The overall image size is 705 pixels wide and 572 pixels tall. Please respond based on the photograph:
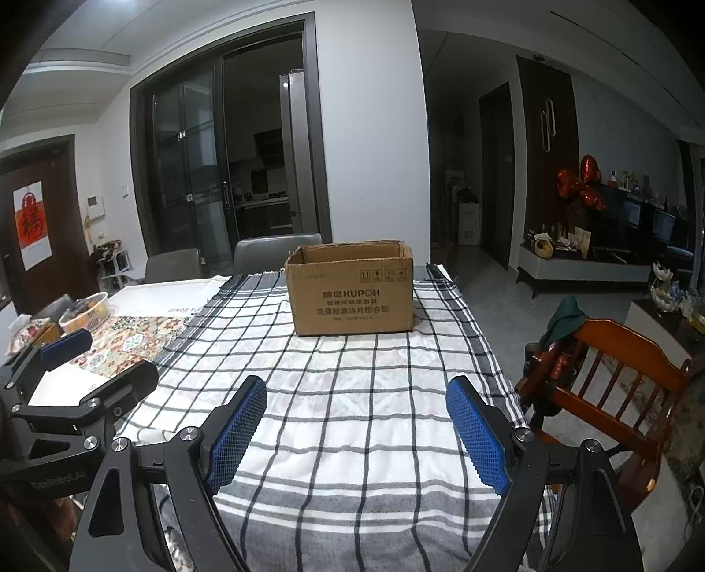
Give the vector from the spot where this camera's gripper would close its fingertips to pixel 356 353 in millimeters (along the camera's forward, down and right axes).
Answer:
(362, 56, -2)

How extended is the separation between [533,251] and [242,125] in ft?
13.056

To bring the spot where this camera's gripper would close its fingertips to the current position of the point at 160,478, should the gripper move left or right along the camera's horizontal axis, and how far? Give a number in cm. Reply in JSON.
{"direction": "left", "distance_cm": 6.7}

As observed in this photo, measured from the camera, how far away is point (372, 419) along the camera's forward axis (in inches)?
13.97

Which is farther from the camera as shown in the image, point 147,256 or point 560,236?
point 560,236

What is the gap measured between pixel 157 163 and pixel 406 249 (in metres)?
2.174

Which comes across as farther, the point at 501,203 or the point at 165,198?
the point at 501,203

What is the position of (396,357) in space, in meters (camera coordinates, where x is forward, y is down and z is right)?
(0.475, 0.096, 0.072)

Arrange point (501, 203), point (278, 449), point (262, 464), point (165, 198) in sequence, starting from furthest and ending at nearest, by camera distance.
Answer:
point (501, 203)
point (165, 198)
point (278, 449)
point (262, 464)

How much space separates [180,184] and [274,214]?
1.902 meters

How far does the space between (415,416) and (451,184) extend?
3.767 meters

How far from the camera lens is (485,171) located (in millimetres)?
2976

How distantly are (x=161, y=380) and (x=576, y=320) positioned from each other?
85.3 cm

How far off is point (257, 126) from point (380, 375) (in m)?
3.979

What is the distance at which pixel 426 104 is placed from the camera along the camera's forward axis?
1210 mm

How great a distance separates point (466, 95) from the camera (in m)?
2.693

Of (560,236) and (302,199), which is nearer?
(302,199)

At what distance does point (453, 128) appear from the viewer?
308.5 cm

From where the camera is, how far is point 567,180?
5.823 ft

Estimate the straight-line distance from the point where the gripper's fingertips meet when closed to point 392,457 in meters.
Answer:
0.231

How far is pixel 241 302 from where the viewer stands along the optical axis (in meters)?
0.725

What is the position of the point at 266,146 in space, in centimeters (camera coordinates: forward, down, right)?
(330.1, -226.3, -130.2)

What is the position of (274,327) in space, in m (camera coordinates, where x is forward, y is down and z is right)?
(0.595, 0.054, -0.185)

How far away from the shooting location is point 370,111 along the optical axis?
125.7cm

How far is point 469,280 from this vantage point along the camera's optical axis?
98.61 inches

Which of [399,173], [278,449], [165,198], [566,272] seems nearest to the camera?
[278,449]

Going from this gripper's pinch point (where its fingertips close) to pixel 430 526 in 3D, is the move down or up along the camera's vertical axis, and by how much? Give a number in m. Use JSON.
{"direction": "down", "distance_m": 0.198}
